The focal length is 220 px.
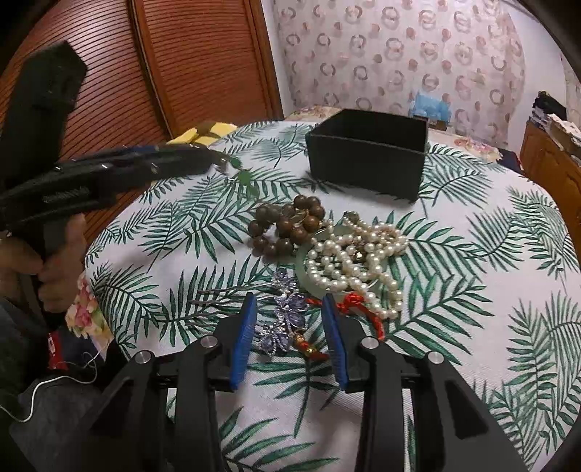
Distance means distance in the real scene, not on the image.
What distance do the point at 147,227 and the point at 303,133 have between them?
306 millimetres

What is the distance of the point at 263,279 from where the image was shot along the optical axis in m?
0.175

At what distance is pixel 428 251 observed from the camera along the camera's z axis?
6.43 inches

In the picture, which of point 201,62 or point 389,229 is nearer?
point 389,229

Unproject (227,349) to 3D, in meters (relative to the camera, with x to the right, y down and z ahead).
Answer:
(-0.023, 0.038, 0.074)

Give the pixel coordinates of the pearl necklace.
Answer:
[358,260]

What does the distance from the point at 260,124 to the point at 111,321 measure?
48.5 cm

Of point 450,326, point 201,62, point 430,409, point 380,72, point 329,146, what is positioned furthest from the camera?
point 380,72

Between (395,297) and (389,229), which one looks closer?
(395,297)

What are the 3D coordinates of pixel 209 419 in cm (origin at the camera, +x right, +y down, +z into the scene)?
(-2.1, 4.7, 4.4)

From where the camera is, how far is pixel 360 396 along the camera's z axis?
10.5 centimetres

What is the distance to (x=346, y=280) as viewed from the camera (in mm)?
151

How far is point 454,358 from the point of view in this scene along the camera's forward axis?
0.103 m

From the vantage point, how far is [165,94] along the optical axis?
2.151 feet

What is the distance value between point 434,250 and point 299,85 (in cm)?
237.4

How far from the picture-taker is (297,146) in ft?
1.106

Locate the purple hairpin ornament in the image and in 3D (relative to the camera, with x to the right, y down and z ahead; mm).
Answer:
[285, 320], at (-3, 49, 142)

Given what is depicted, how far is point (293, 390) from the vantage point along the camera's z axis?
11.5cm

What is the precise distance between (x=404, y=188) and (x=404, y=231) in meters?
0.051
